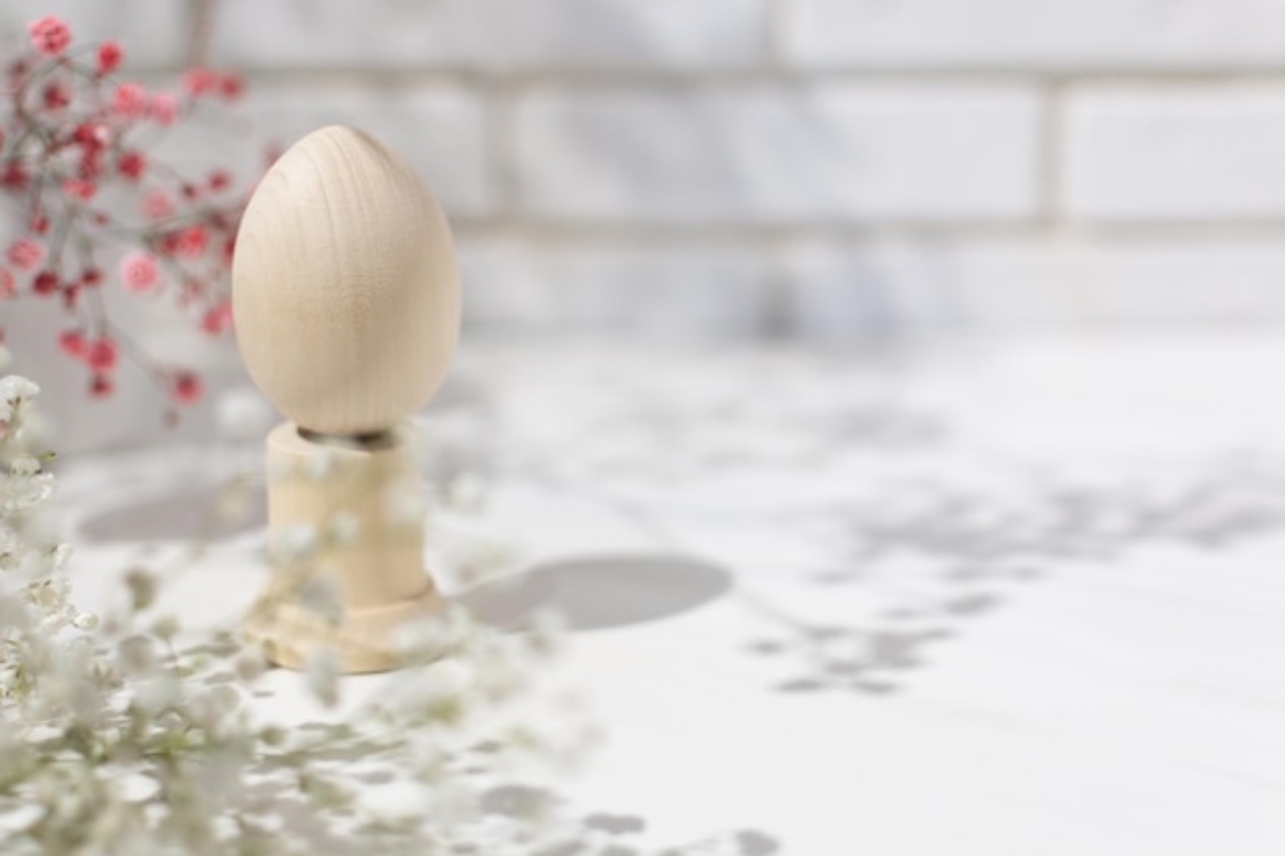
[request] the point at (836, 343) further from lens than the point at (278, 368)
Reply YES or NO.
[reply] YES
[request] the wooden egg stand further from lens than the point at (1277, 91)
Reply YES or NO.
[reply] NO
[request] Where along the depth axis is the point at (986, 374), counting from the camera? I need it in centimeters. Number only.
[reply] 80.3
[request] How far apart, point to point, are the wooden egg stand at (343, 382) and the point at (278, 368)? I need it in centimeters. Number only.
[reply] 1.4
[request] Let me check the distance from the point at (836, 343) to the point at (1277, 91). I need it in centimeters. Number only.
[reply] 15.3
